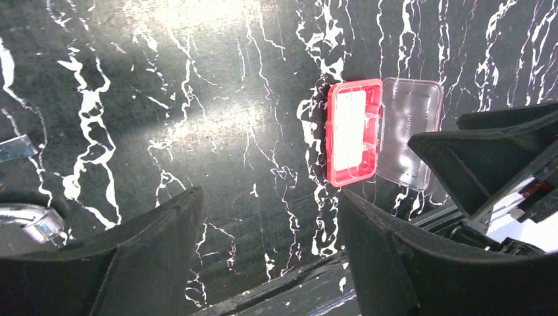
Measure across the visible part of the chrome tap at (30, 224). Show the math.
True size ≈ 2.2 cm
Opposite edges: (28, 235), (34, 205)
Apparent size = √((34 − 28)² + (235 − 205)²) = 31 px
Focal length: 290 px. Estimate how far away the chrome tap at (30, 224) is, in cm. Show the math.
Distance = focal length × true size ÷ apparent size = 290 × 2.2 ÷ 31 = 20.6 cm
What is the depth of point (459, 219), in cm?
48.9
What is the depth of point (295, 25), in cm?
25.8
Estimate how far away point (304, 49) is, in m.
0.27
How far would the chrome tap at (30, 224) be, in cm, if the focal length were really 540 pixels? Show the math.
Distance = focal length × true size ÷ apparent size = 540 × 2.2 ÷ 31 = 38.3 cm
